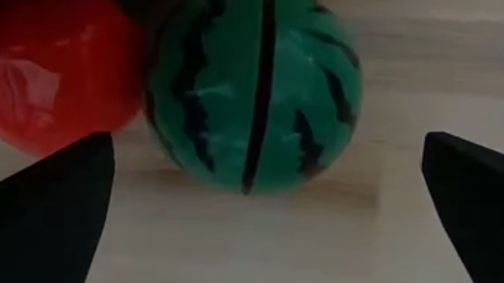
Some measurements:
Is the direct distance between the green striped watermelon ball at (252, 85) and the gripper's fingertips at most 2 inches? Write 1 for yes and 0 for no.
1
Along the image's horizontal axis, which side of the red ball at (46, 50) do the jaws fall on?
right
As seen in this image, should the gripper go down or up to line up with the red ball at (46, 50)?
up
